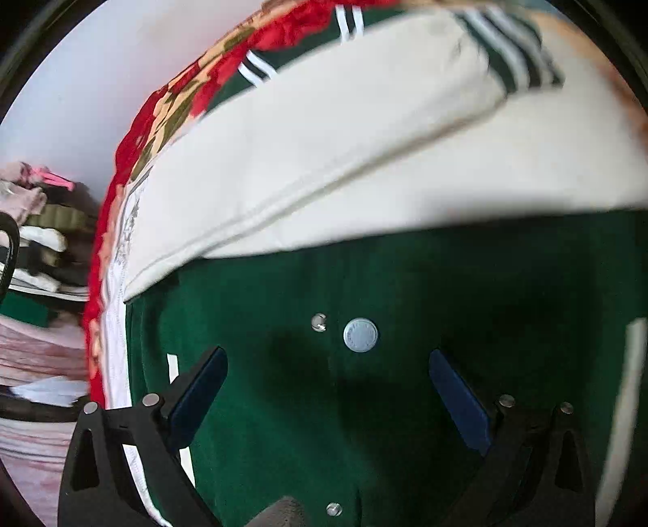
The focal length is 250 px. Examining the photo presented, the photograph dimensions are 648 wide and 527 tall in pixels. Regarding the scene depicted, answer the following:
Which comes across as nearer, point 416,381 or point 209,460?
point 416,381

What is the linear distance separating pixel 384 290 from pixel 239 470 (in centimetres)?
16.2

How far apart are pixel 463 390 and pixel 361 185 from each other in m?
0.110

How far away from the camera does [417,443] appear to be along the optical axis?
9.3 centimetres

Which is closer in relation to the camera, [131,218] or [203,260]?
[203,260]

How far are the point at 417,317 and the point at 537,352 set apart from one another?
0.063 metres

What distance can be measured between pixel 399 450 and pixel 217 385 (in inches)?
3.59

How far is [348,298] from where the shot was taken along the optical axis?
0.122m

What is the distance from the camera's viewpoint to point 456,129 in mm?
108

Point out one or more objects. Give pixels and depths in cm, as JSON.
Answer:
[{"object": "green varsity jacket", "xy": [364, 405], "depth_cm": 10.8}]

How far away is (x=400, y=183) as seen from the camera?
119 mm

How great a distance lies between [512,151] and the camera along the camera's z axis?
0.093 meters

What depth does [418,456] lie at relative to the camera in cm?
9.1

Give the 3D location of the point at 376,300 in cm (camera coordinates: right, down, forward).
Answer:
(2.1, 1.1, 11.6)

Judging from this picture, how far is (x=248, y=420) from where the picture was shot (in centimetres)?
13.4

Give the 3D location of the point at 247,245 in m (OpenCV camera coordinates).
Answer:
(-0.055, -0.021, 0.155)

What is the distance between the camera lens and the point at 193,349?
166 mm
